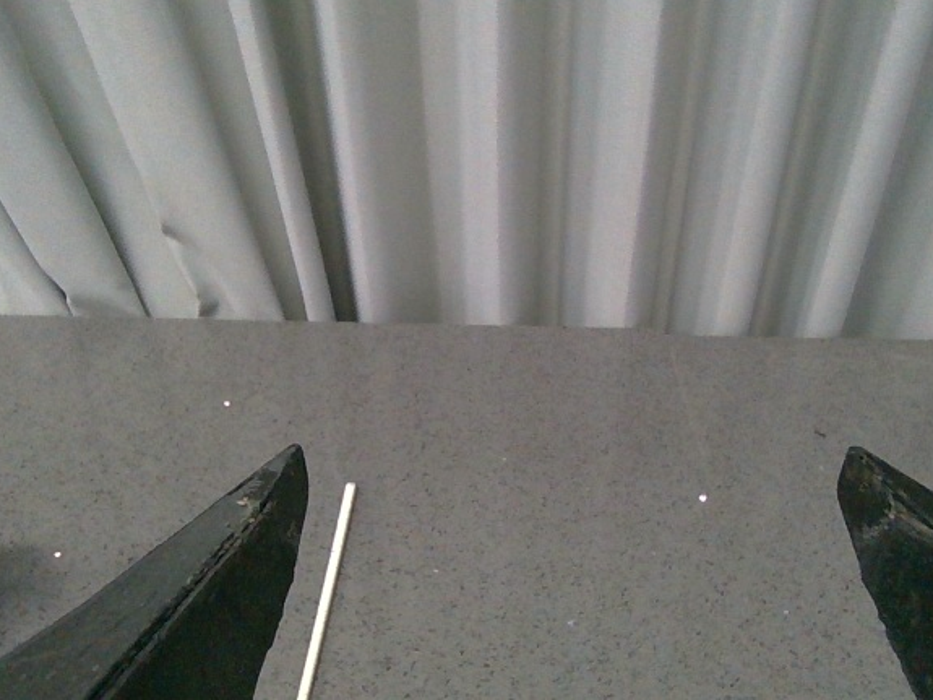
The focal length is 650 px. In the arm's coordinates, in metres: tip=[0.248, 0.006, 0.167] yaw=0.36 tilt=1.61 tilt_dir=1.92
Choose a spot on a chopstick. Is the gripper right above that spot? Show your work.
Chopstick: at (325, 596)
Spot straight below the gripper: below the picture
Gap right in the picture ≈ -0.130 m
Gap up in the picture ≈ 0.199 m
Picture right, in the arm's axes = (cos(yaw), sin(yaw)) = (cos(0.36), sin(0.36)) = (0.936, 0.352)
Picture up, in the arm's axes = (-sin(yaw), cos(yaw)) = (-0.352, 0.936)
Move = gap right × picture right + gap up × picture up = -0.130 × (0.936, 0.352) + 0.199 × (-0.352, 0.936) = (-0.192, 0.141) m
New position = tip + move = (0.248, 0.006) + (-0.192, 0.141) = (0.056, 0.147) m
Distance to move = √((-0.192)² + 0.141²) = 0.238 m
Lined up (within 0.02 m)? 0.238 ≥ 0.02, so no
